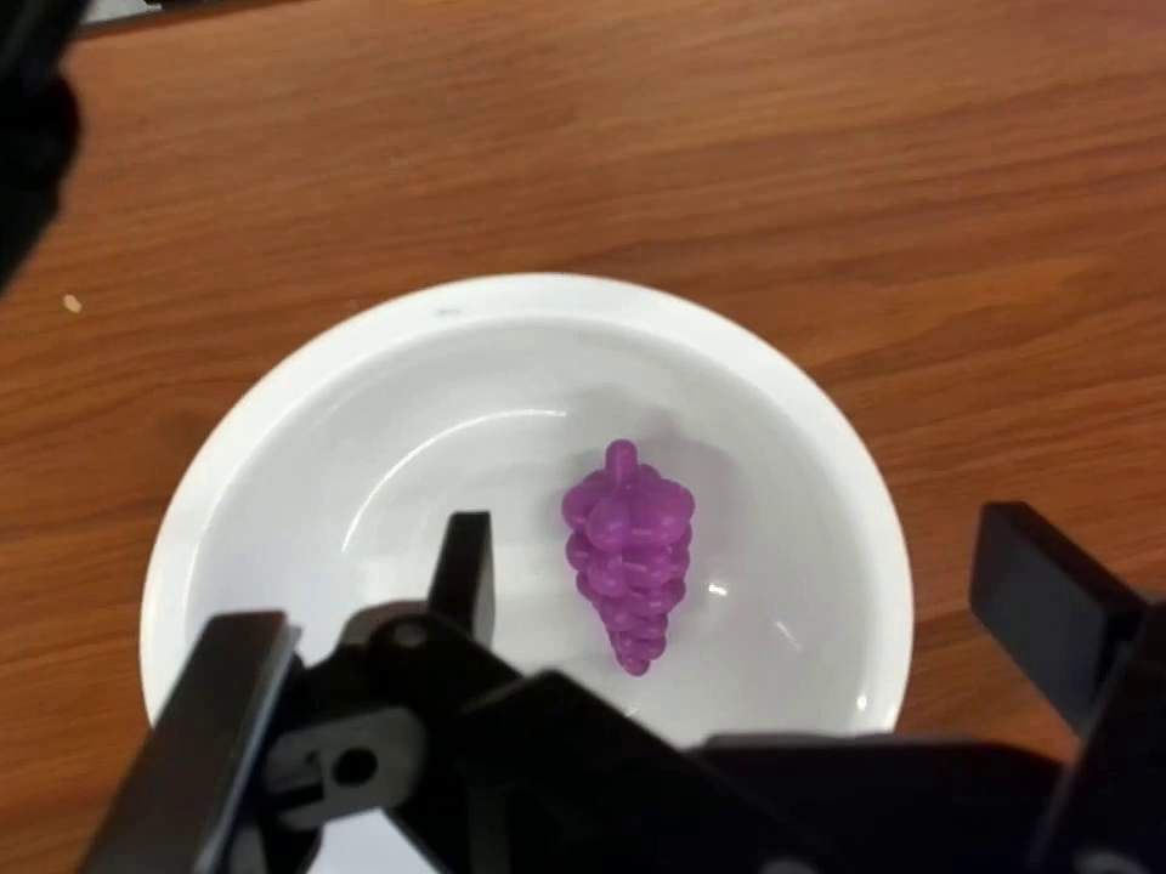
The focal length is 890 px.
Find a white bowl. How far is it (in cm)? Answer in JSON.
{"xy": [451, 404], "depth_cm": 27.8}
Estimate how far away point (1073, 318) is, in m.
0.305
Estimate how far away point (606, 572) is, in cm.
27.8
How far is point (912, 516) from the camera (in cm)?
31.8
